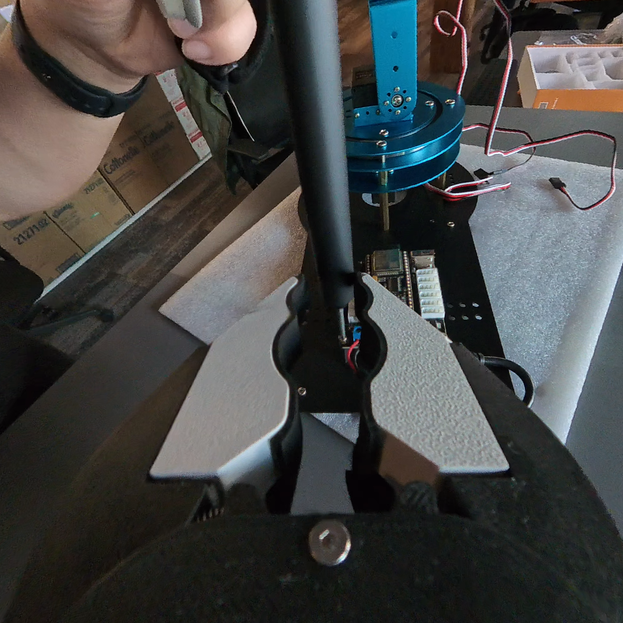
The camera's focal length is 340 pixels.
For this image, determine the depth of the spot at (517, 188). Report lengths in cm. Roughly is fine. 28
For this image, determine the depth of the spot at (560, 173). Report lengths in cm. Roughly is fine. 28
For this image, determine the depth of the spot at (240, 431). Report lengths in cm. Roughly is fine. 7
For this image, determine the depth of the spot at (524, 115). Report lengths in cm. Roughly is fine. 36
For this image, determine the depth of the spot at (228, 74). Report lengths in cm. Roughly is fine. 17
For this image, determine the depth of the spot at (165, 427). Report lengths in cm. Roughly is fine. 7
